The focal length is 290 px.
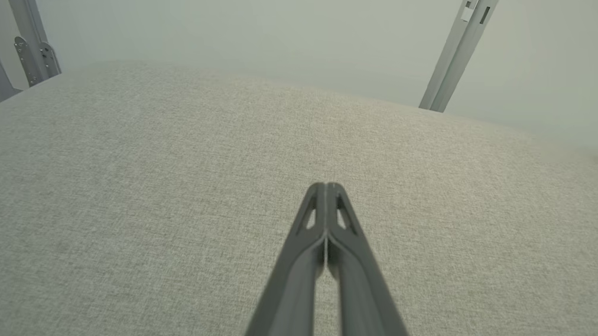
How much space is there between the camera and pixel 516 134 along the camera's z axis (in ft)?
1.371

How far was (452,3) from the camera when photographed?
0.597 meters

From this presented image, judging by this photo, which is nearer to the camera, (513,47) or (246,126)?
(246,126)

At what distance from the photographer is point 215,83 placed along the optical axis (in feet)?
1.273

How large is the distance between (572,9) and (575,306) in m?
0.706

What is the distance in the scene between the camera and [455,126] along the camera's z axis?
39.4cm

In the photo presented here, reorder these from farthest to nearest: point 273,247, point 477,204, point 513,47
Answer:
point 513,47 > point 477,204 > point 273,247

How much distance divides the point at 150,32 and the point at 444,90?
28.70 inches

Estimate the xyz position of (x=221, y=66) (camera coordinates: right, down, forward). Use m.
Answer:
(-0.192, -0.254, 0.731)

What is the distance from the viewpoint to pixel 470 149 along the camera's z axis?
0.335 metres

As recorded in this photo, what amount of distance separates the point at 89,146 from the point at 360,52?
1.937ft

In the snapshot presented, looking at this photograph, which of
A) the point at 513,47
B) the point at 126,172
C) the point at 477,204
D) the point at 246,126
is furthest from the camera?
the point at 513,47

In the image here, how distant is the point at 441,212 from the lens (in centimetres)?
23.9

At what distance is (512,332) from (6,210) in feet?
1.121

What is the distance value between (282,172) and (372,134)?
0.131 meters

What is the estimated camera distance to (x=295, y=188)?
0.785 ft

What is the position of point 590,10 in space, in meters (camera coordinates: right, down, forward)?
(0.629, -0.343, 0.567)

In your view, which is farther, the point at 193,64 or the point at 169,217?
the point at 193,64

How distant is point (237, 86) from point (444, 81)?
0.548m

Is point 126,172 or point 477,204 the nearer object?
point 126,172

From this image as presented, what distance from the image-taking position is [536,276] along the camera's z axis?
0.200m

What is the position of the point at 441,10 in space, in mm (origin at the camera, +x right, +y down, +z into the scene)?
(307, -342, 608)

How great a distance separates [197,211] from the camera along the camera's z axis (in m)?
0.210
